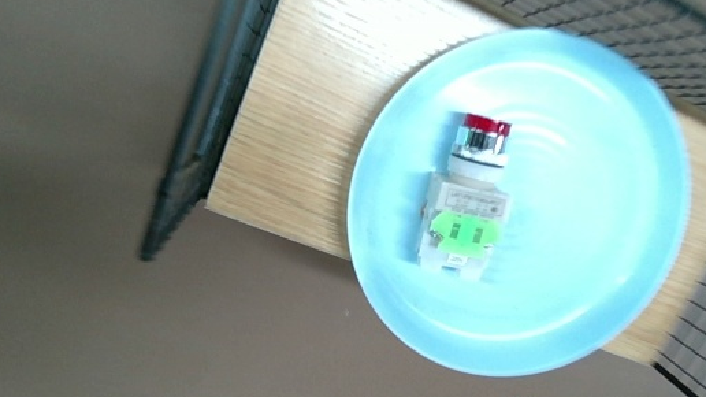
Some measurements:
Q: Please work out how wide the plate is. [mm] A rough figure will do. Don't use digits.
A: One hundred eighty-three millimetres
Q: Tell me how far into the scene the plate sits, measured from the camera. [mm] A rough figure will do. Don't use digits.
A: Two hundred ninety-six millimetres
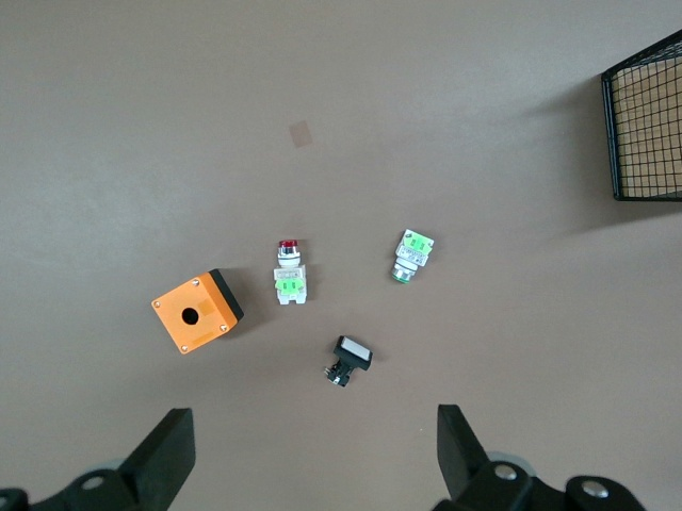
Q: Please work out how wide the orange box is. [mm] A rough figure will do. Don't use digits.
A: Ninety-one millimetres
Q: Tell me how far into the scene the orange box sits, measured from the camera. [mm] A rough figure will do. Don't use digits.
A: Five hundred one millimetres
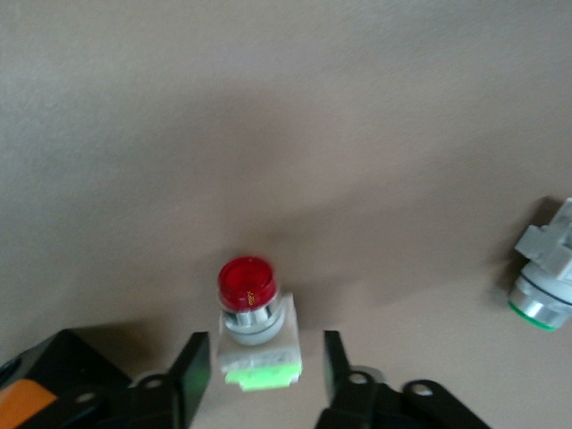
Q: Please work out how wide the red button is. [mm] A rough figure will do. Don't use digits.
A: Twenty-four millimetres
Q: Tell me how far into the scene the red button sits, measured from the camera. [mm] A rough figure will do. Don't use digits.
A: One hundred fifty millimetres
